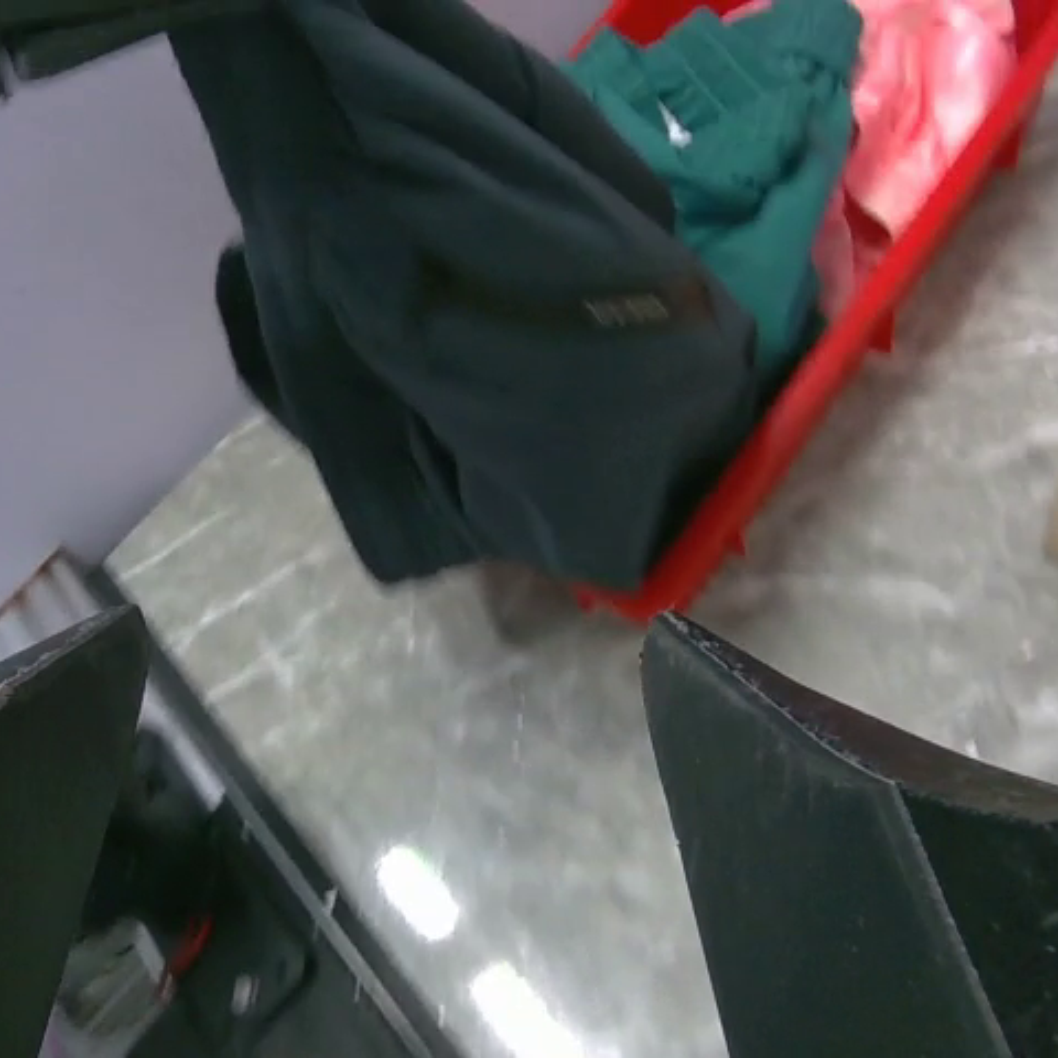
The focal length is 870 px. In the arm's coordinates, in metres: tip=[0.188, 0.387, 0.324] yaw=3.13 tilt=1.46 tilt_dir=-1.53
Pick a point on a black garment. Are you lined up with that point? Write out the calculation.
Black garment: pixel (477, 320)
Going straight down, the gripper lands at: (710, 909)
Gap right in the image ≈ -0.003 m
Gap up in the image ≈ 0.133 m
Image right, in the arm's axes = (cos(yaw), sin(yaw)) = (cos(3.13), sin(3.13)) = (-1.000, 0.012)
Image up, in the arm's axes = (-sin(yaw), cos(yaw)) = (-0.012, -1.000)
Move = gap right · image right + gap up · image up = -0.003 · (-1.000, 0.012) + 0.133 · (-0.012, -1.000) = (0.001, -0.133) m
Target = tip + move = (0.188, 0.387) + (0.001, -0.133) = (0.189, 0.254) m
Distance to move = √(0.001² + (-0.133)²) = 0.133 m
Lined up (within 0.02 m)? 0.133 ≥ 0.02, so no
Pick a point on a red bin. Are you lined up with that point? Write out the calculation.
Red bin: pixel (697, 549)
Going straight down, the gripper lands at: (710, 909)
Gap right in the image ≈ 0.032 m
Gap up in the image ≈ 0.135 m
Image right, in the arm's axes = (cos(yaw), sin(yaw)) = (cos(3.13), sin(3.13)) = (-1.000, 0.012)
Image up, in the arm's axes = (-sin(yaw), cos(yaw)) = (-0.012, -1.000)
Move = gap right · image right + gap up · image up = 0.032 · (-1.000, 0.012) + 0.135 · (-0.012, -1.000) = (-0.034, -0.135) m
Target = tip + move = (0.188, 0.387) + (-0.034, -0.135) = (0.154, 0.252) m
Distance to move = √((-0.034)² + (-0.135)²) = 0.139 m
Lined up (within 0.02 m)? 0.139 ≥ 0.02, so no
